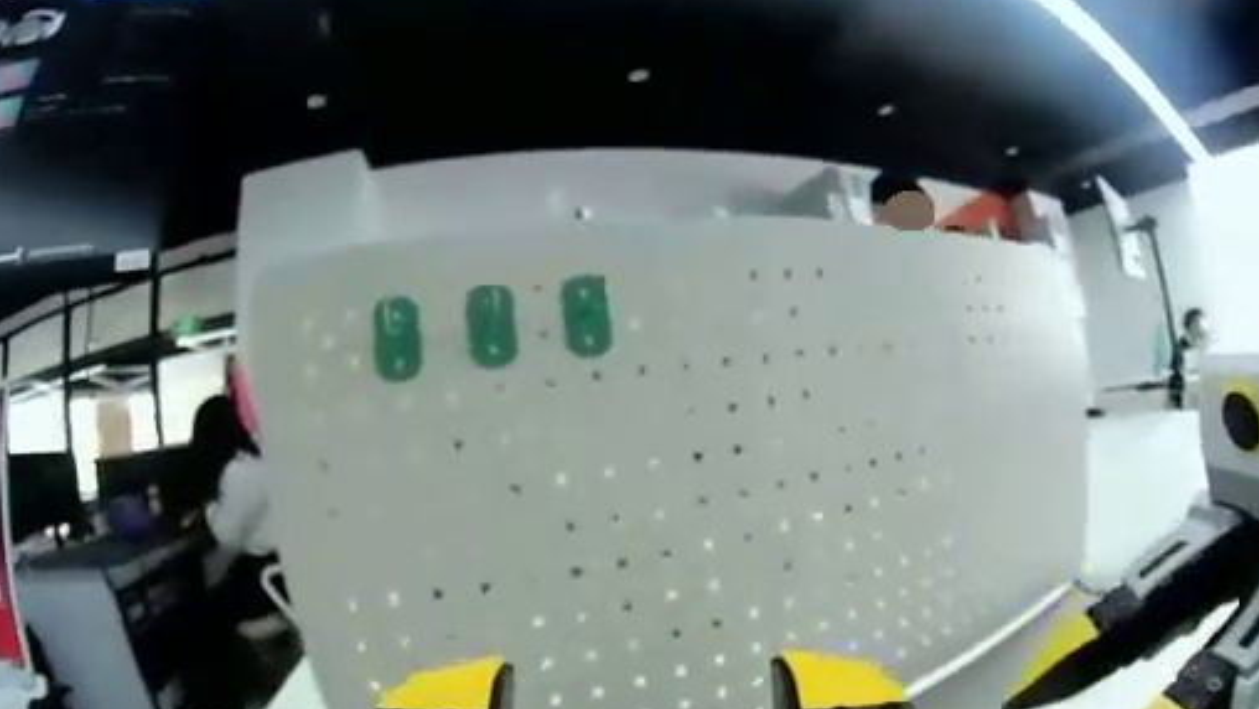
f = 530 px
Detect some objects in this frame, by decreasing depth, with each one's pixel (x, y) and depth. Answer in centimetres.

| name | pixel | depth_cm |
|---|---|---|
| green plastic hook | [583, 298] | 27.9 |
| green plastic hook | [489, 308] | 26.6 |
| green plastic hook | [395, 321] | 25.3 |

